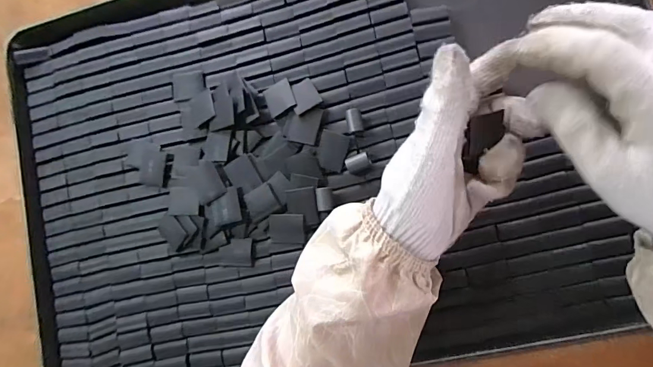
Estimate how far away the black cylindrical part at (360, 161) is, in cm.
34.2
